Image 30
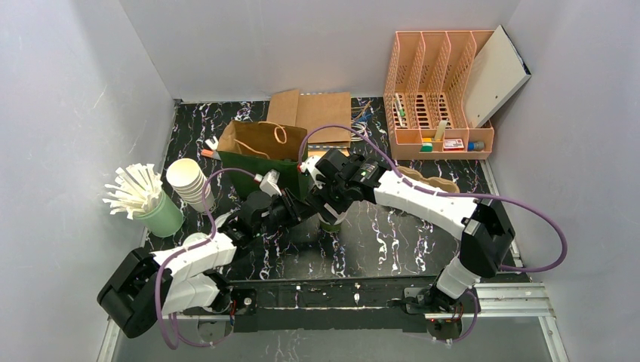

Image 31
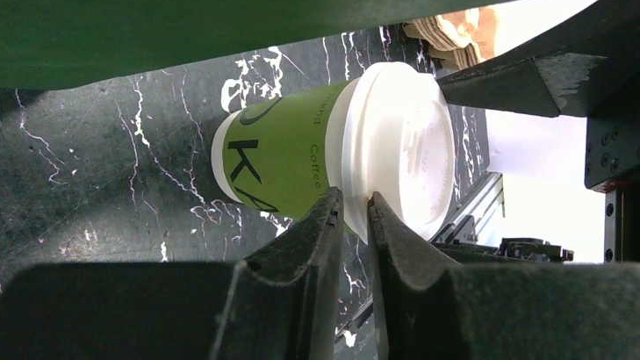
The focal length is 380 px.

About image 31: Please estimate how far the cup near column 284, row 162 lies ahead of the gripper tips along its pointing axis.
approx. 2.3 centimetres

